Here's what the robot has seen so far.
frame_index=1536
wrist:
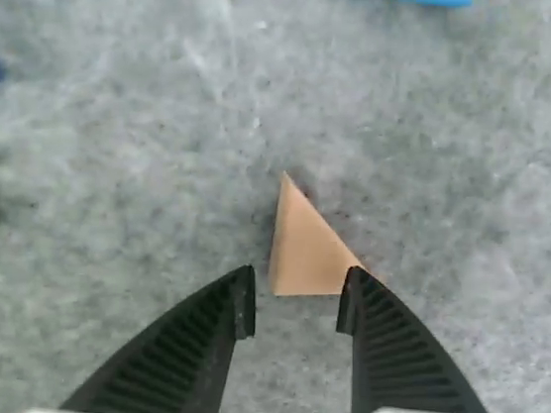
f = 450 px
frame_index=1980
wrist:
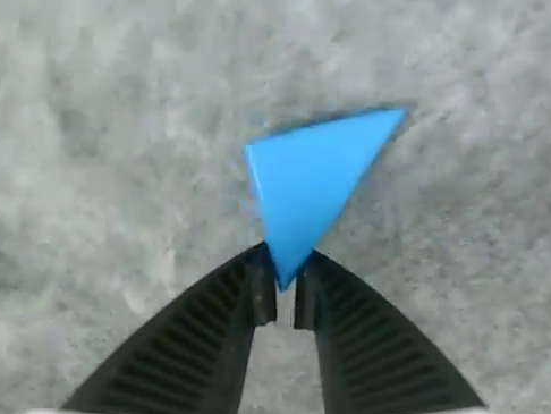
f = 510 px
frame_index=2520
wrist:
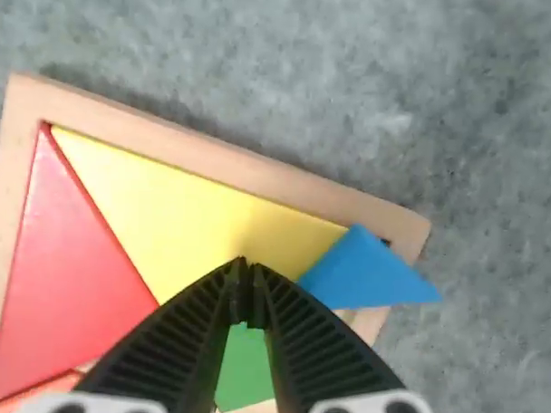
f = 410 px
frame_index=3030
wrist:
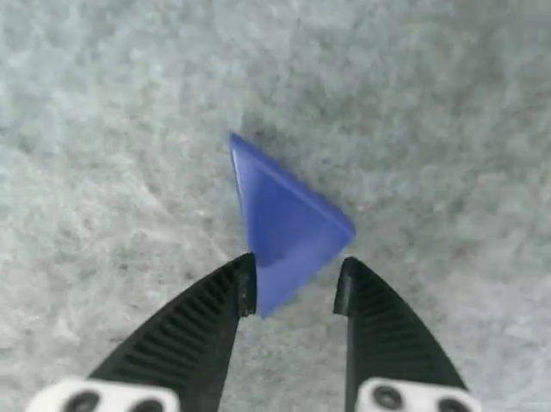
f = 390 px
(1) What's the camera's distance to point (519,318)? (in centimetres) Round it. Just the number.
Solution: 14
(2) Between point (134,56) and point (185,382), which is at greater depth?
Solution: point (134,56)
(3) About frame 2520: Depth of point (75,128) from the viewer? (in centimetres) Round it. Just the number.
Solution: 11
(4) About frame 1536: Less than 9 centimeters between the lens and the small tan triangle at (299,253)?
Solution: no
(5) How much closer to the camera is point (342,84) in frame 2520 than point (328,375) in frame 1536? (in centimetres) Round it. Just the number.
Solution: 3
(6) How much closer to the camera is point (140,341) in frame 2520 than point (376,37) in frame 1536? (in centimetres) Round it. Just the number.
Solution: 3
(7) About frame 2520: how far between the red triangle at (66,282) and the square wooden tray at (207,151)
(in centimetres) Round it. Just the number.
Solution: 6
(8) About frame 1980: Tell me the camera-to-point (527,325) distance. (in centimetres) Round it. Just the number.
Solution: 14
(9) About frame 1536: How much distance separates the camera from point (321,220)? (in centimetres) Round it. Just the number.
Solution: 13
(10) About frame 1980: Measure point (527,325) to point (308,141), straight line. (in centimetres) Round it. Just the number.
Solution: 8
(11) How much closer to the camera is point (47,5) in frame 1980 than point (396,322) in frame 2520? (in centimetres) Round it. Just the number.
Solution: 4
